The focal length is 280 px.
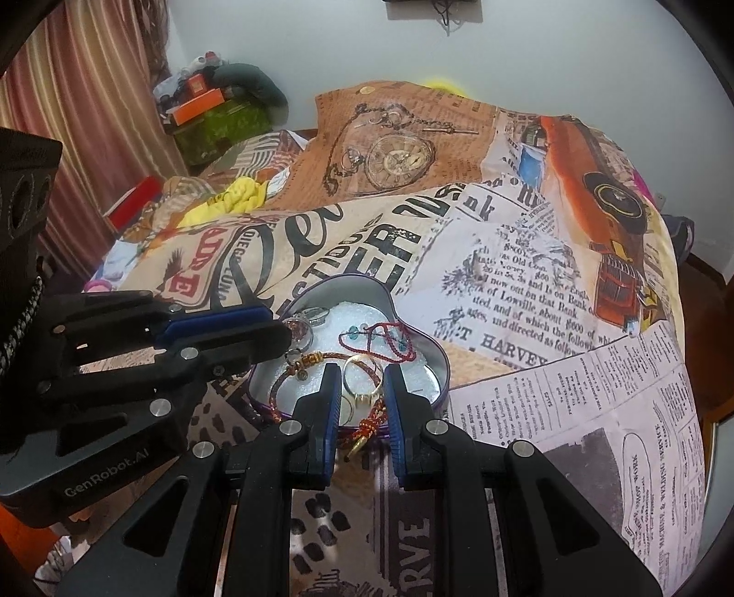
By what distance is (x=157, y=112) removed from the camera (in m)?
1.097

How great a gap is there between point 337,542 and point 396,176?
0.486 metres

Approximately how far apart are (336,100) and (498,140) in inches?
13.79

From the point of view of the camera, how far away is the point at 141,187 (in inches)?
33.48

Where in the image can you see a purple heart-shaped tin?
(433, 354)

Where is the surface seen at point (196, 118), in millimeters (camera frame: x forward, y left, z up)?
(1065, 843, 967)

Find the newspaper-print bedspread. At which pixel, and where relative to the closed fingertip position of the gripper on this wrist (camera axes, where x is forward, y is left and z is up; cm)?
(528, 276), offset (6.0, -13.0, 5.8)

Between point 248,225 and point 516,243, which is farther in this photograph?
point 248,225

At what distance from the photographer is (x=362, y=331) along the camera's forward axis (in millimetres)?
161

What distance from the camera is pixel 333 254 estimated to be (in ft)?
0.758

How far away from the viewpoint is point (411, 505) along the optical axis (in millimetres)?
111

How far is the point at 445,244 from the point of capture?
221mm

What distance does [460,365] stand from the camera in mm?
161

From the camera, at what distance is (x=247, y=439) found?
138mm

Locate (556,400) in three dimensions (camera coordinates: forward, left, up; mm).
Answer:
(131, -119, -58)

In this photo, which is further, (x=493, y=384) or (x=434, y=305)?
(x=434, y=305)

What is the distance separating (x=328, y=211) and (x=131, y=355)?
0.828 feet

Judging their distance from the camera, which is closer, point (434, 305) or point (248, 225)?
point (434, 305)

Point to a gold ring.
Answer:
(362, 384)

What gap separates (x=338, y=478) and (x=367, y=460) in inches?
0.72
